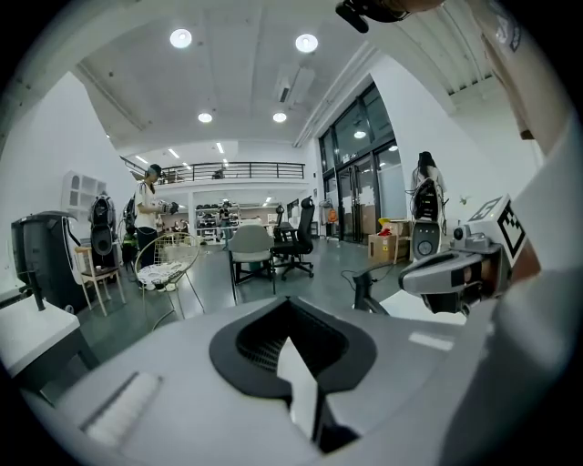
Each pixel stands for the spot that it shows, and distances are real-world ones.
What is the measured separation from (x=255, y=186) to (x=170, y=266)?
4995mm

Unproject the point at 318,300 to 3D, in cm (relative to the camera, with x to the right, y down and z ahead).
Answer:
(29.2, 69.3, 125.9)

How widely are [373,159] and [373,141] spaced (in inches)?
19.54

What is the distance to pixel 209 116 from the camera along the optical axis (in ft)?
11.611

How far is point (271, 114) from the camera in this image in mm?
4561

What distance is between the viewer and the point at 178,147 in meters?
4.930

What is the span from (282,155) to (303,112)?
2.069 metres

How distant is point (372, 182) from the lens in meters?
3.264

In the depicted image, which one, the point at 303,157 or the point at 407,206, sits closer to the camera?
the point at 407,206

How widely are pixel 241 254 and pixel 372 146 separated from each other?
3.945 meters

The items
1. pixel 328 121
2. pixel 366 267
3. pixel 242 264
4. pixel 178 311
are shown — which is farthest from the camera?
pixel 328 121

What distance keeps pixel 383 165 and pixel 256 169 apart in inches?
186.66

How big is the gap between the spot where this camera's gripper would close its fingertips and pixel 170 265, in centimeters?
124.4

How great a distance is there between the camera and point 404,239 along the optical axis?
80.36 inches

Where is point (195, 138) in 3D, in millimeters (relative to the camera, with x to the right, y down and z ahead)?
(-4189, -4148, 4789)

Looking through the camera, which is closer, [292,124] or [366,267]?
[366,267]

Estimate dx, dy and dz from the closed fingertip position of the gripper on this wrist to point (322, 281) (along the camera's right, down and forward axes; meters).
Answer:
(0.420, 0.604, 1.578)

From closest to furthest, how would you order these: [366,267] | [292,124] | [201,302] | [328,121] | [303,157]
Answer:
[201,302] < [366,267] < [328,121] < [292,124] < [303,157]

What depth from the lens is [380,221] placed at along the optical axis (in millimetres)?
2900

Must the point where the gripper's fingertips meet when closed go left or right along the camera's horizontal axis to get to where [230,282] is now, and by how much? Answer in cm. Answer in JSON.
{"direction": "left", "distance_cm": 80.9}

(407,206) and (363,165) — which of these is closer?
(407,206)

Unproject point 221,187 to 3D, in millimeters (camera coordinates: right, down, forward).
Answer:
(-2633, -1696, 4981)

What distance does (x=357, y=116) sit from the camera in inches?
127.89

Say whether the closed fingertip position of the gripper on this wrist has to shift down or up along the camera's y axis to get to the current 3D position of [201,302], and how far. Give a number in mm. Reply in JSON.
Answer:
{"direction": "down", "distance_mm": 704}

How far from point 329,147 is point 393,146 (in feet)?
9.538

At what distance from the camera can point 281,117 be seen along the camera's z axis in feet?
14.010

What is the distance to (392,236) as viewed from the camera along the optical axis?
79.07 inches
